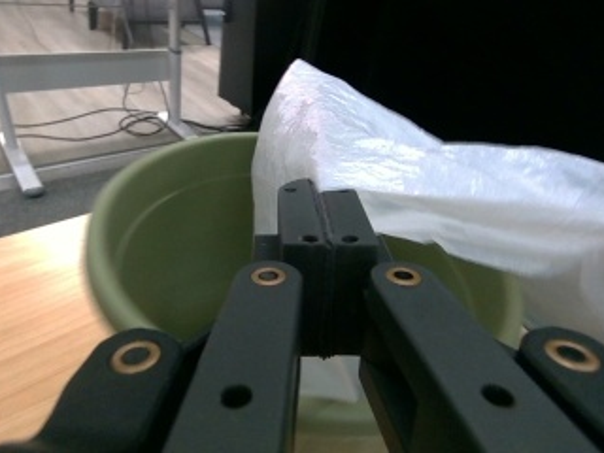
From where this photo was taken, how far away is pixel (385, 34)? Pixel (385, 34) sits about 1.419 metres away.
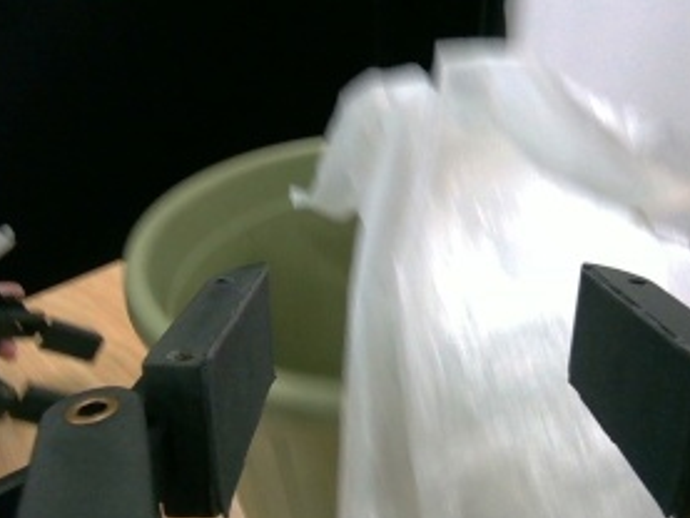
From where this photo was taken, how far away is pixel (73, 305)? Pixel (73, 305) sits about 0.542 metres away.
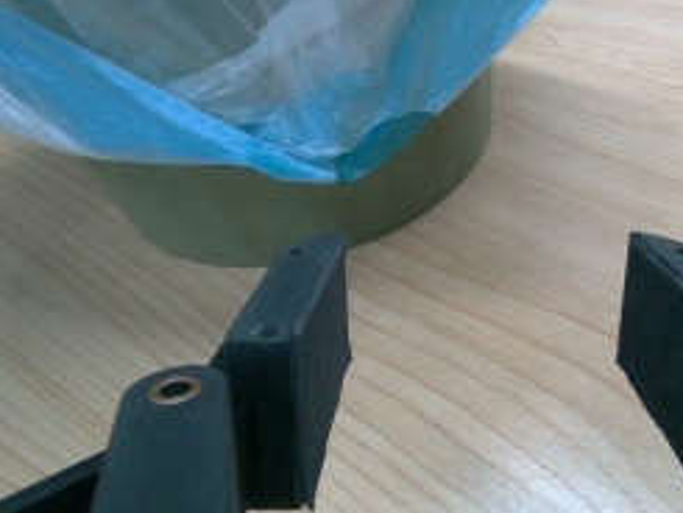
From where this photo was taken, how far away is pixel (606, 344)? Pixel (606, 344) sits about 0.162 metres away.
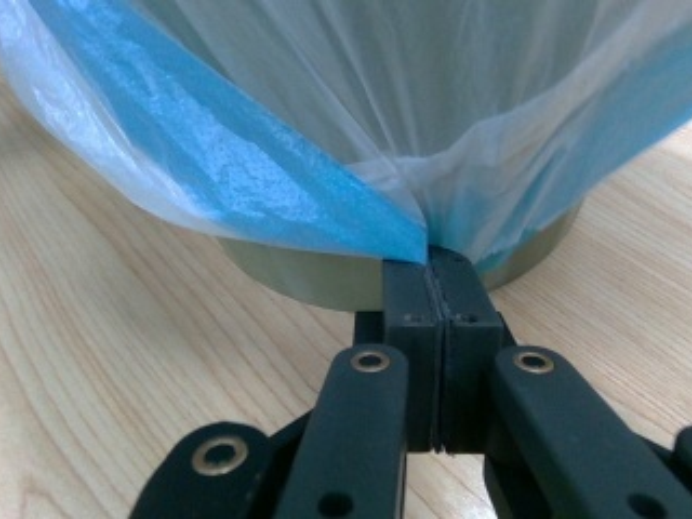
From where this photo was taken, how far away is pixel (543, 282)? Pixel (543, 282) sits about 0.158 metres away.
